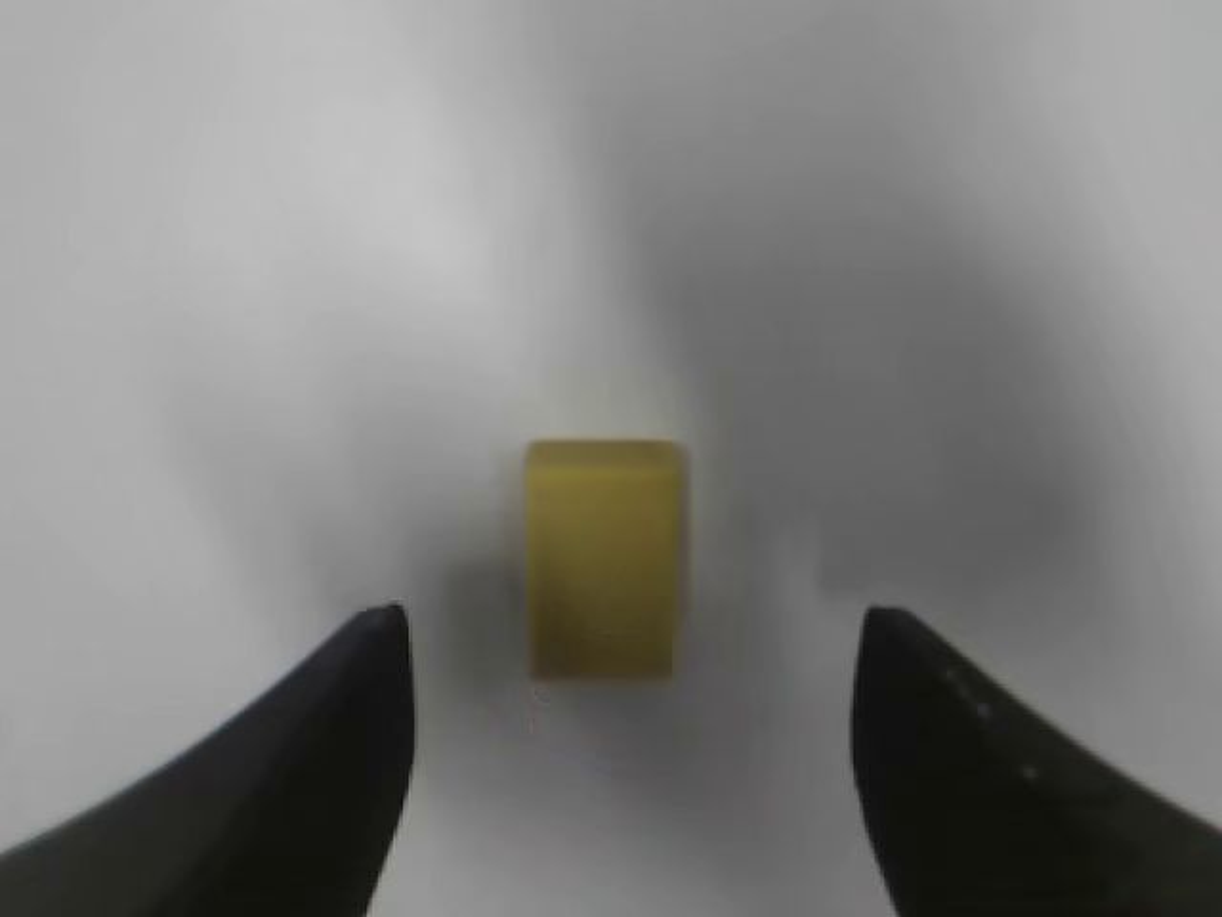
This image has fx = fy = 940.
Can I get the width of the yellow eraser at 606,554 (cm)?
2.2 centimetres
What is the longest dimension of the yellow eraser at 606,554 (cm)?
3.4 centimetres
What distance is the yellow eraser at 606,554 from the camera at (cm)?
12.9 centimetres
